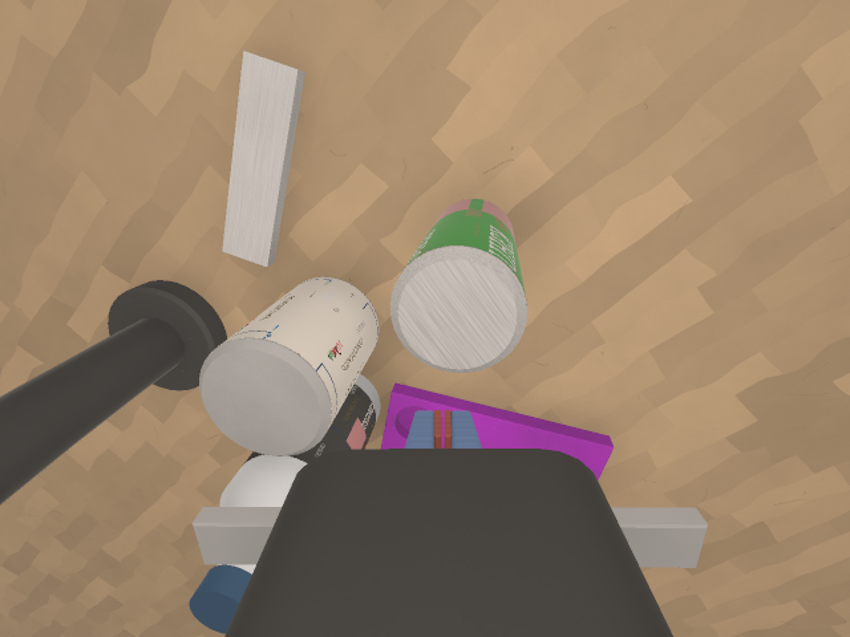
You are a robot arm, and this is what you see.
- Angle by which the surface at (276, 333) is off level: 90°
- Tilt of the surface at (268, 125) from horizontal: 0°
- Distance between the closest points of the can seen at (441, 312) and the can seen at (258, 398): 5.9 cm
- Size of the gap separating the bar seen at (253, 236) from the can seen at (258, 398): 2.3 cm
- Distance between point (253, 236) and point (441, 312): 19.0 cm
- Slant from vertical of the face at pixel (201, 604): 90°
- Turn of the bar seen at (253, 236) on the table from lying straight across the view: 73°
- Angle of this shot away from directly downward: 25°
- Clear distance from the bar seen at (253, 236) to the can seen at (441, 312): 10.4 cm
